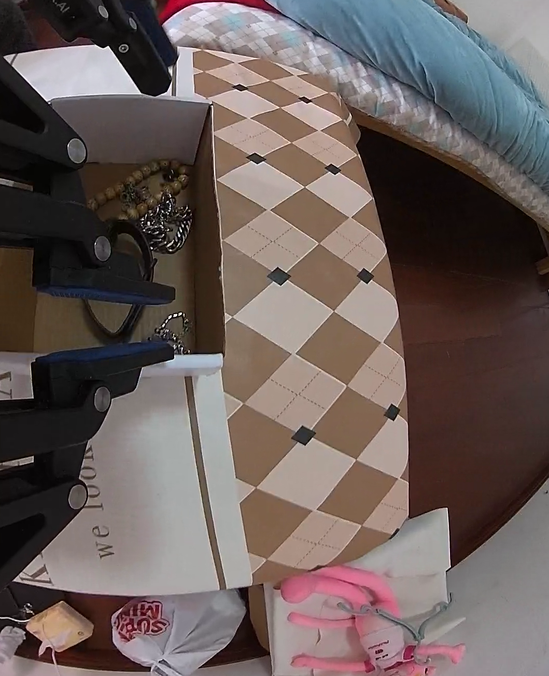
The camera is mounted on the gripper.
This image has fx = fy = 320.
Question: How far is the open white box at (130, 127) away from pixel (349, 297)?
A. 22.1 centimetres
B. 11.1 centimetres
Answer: A

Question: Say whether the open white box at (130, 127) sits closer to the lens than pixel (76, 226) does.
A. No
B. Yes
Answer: A

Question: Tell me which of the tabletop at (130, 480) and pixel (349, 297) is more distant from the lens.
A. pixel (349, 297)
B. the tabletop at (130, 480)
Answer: A

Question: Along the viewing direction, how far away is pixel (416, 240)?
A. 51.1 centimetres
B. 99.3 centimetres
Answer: B

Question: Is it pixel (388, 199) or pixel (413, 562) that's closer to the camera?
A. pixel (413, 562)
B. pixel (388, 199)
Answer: A

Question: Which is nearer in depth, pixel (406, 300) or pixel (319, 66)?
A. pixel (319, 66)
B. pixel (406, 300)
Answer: A

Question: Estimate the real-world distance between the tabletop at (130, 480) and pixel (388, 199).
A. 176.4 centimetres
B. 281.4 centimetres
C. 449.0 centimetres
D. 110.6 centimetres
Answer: D

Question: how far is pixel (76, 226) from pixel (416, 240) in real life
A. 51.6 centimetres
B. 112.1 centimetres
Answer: B

